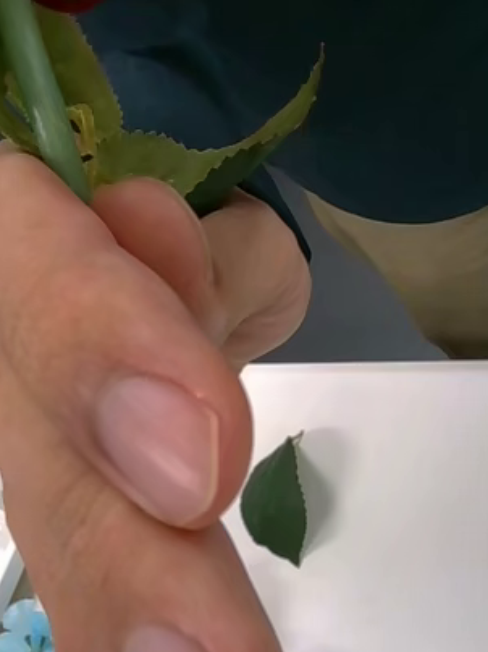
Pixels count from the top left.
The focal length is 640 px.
dist the surface at x=312, y=583 to the surface at x=408, y=405 - 15.8 centimetres
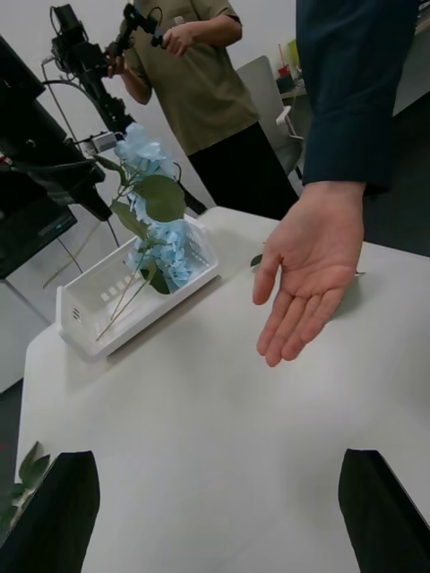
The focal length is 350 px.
dist the surface at x=48, y=277 to the surface at x=61, y=262 - 12.2 centimetres
